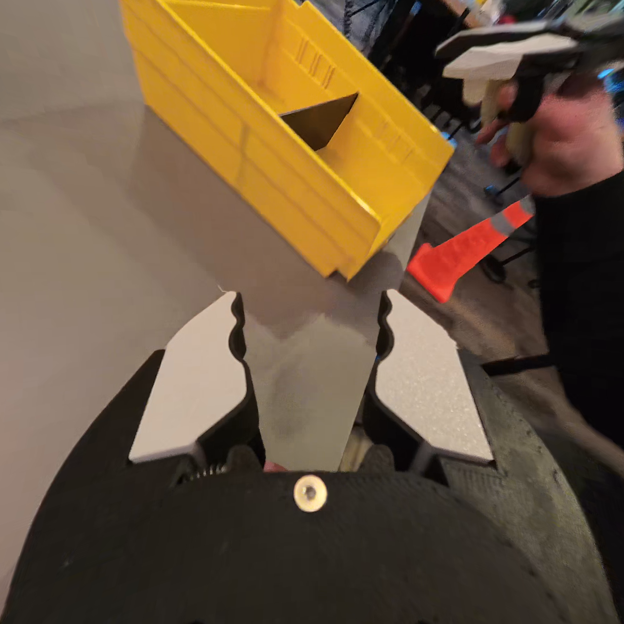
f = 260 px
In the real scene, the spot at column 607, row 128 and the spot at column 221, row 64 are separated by 13.3 inches, point to point.
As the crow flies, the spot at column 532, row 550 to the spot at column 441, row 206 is 91.0 inches.
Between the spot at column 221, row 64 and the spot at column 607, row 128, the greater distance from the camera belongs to the spot at column 607, row 128.
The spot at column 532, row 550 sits 1.8 inches from the camera.
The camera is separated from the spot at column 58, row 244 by 7.5 inches.
